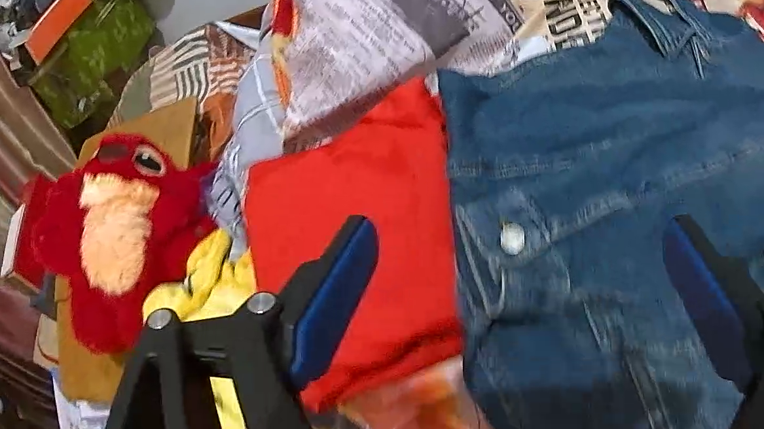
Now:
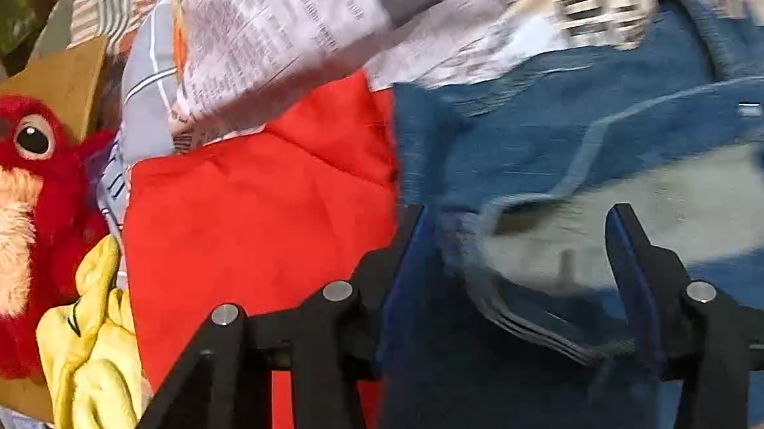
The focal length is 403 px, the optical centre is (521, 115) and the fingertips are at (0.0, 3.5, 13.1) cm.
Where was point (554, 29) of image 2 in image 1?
[548, 43]
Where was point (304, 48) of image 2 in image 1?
[378, 74]
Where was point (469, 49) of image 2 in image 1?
[491, 66]
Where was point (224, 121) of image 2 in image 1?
[322, 130]
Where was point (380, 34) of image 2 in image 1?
[429, 61]
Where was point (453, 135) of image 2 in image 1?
[477, 101]
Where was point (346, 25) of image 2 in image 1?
[405, 57]
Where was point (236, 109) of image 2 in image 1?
[332, 120]
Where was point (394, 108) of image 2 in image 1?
[441, 96]
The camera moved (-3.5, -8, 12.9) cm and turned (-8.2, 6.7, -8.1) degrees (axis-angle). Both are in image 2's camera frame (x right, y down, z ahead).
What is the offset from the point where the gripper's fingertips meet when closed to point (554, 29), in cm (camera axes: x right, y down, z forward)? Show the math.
Match in image 1: (548, 43)
Lens distortion: small
Without the rotation = (548, 43) rotated by (8.2, -6.7, 8.1) degrees = (515, -17)
Shift in y = -17 - 29 = -46 px
Pixels from centre = -17 - 115 = -132 px
Depth = (focal length × move down - pixels from centre × move ahead) / shift = (403 × (-8) - (-132) × 12.9) / (-46) = (-3224 - (-1702.8)) / (-46) = -1521.2 / (-46) = 33.1 cm
Right of the camera ≈ 2.7 cm
Down from the camera ≈ -7.2 cm
From the fingertips = (right, down, depth) - fingertips = (2.7, -7.2, 33.1) - (0.0, 3.5, 13.1) = (2.7, -10.7, 20.0) cm
Between the fingers? no
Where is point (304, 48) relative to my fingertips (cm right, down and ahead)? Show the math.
Match in image 1: (378, 74)
Lens distortion: significant, but it mostly cancels in the depth
Without the rotation = (378, 74) rotated by (8.2, -6.7, 8.1) degrees = (329, -14)
Shift in y = -14 - 48 = -62 px
Pixels from centre = -14 - 115 = -129 px
Depth = (focal length × move down - pixels from centre × move ahead) / shift = (403 × (-8) - (-129) × 12.9) / (-62) = (-3224 - (-1664.1)) / (-62) = -1559.9 / (-62) = 25.2 cm
Right of the camera ≈ -15.4 cm
Down from the camera ≈ -4.7 cm
From the fingertips = (right, down, depth) - fingertips = (-15.4, -4.7, 25.2) - (0.0, 3.5, 13.1) = (-15.4, -8.2, 12.1) cm
Between the fingers? no
